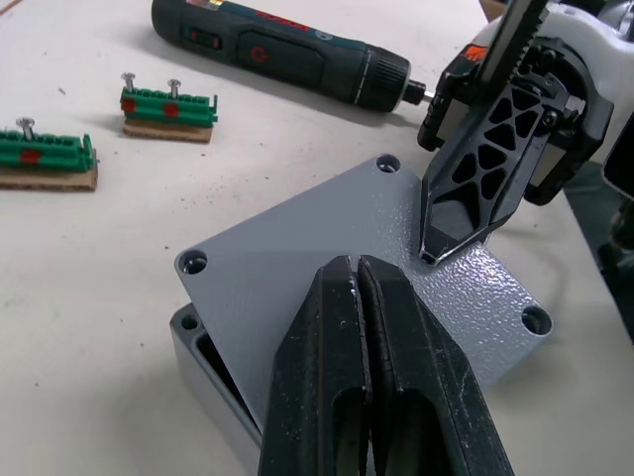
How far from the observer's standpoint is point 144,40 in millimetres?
242

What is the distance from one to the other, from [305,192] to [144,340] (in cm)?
7.9

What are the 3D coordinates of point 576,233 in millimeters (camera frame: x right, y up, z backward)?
(162, 2, -244)

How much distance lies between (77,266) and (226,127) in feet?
0.353

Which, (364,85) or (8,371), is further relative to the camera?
(364,85)

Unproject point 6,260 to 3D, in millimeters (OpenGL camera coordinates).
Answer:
(-116, -9, -141)

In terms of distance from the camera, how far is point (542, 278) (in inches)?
8.28

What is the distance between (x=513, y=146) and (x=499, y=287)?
0.049 m

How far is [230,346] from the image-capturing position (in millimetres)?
93

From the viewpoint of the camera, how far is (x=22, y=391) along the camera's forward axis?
118 mm

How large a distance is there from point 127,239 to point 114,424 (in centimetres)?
7.2

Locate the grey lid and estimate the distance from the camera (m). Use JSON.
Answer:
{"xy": [288, 258], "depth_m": 0.107}

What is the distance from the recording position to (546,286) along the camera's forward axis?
207 millimetres

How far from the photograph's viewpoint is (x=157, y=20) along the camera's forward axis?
0.773ft

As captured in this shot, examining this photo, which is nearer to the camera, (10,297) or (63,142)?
(10,297)

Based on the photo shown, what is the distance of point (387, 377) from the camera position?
6.0cm

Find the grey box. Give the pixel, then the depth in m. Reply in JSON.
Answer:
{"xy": [202, 352], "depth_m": 0.100}

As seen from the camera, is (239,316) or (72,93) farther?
(72,93)

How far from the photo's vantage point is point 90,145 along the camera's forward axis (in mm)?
171
